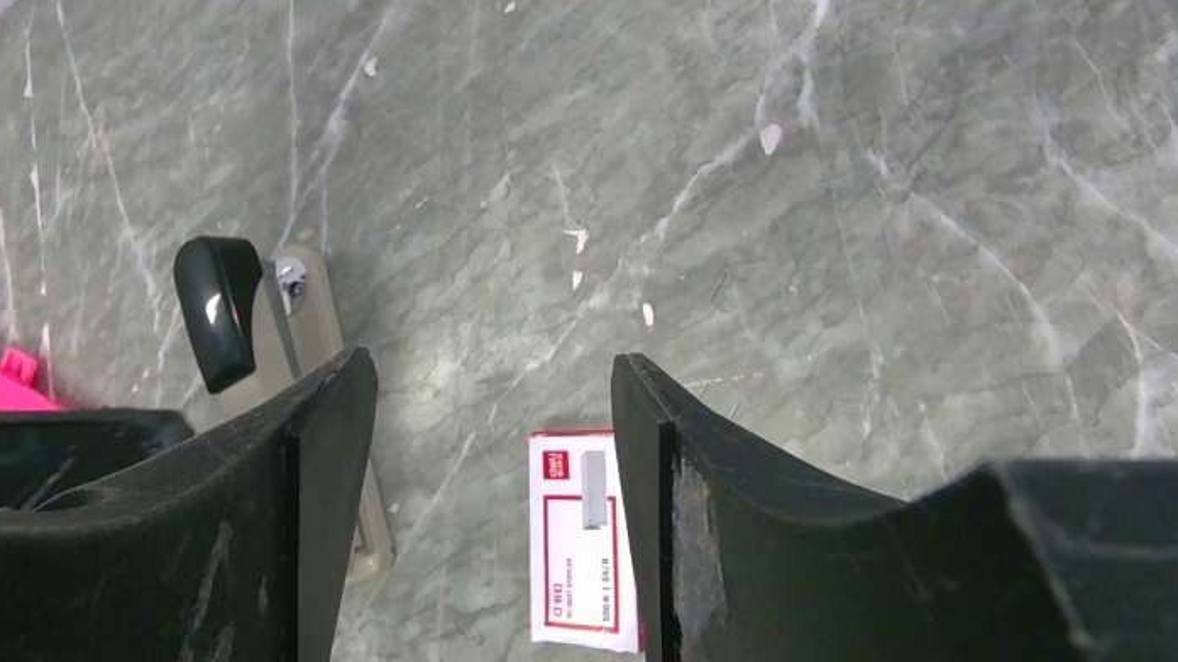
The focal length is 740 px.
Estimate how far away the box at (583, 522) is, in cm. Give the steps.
Real size ≈ 6.9 cm
Edge pixels: (581, 430), (586, 645)
Size in the image = √((586 - 581)² + (645 - 430)²) = 215 px
Distance from the camera = focal length × real size / size in the image = 740 × 6.9 / 215 = 23.7 cm
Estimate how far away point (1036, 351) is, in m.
0.209
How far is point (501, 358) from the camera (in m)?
0.289
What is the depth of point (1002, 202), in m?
0.221
